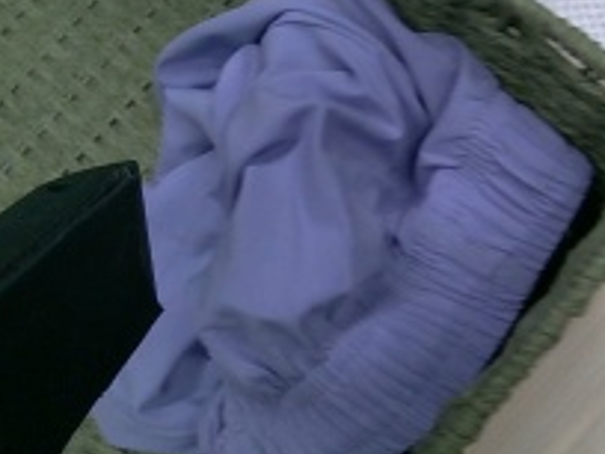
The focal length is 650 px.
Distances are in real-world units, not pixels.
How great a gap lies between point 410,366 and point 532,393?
0.097 metres

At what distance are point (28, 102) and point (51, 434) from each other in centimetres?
26.6

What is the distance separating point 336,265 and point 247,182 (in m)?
0.033

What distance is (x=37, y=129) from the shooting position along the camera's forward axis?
30.9cm

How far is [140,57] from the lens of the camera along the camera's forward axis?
0.995ft

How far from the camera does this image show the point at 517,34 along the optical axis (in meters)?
0.159

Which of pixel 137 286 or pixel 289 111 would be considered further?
pixel 289 111

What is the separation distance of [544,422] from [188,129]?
17.7 centimetres

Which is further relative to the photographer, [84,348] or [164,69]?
[164,69]

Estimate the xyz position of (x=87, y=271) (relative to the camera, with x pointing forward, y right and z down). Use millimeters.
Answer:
(82, -25, 5)

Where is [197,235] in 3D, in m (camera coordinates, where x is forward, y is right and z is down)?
(0.230, -0.035, 0.003)

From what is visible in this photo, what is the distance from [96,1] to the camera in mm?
314

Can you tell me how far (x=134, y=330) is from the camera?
0.092 m

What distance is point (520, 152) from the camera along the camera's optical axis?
175 mm

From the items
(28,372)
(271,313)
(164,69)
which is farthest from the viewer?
(164,69)

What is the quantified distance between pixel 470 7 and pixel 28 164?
0.218 metres

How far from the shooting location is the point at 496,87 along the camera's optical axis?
7.10 inches

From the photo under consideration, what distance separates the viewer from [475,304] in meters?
0.177

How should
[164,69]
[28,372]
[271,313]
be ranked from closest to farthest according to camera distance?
1. [28,372]
2. [271,313]
3. [164,69]

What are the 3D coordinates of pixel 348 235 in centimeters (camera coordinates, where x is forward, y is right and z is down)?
(16.4, 1.2, 0.2)

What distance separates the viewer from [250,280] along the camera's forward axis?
164 millimetres

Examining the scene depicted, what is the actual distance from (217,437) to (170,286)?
0.172 ft
